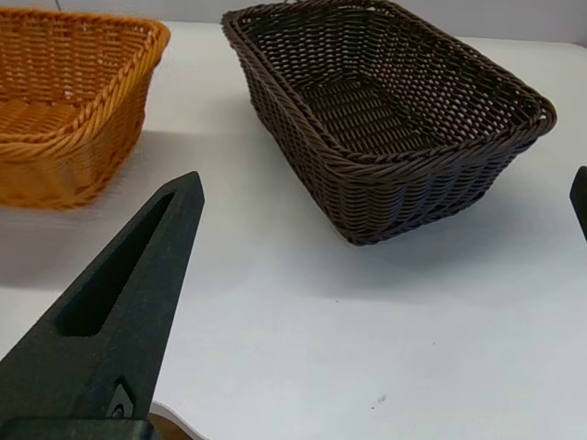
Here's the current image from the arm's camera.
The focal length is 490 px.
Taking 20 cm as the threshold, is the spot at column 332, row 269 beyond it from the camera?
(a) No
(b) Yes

b

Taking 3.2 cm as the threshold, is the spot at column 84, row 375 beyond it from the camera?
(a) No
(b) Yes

b

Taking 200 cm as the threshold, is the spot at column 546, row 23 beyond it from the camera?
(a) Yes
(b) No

b

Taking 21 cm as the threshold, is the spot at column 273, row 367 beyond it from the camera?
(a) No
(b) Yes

b

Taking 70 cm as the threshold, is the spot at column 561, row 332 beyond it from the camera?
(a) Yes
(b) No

b

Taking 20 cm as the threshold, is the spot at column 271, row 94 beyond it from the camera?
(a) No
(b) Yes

b

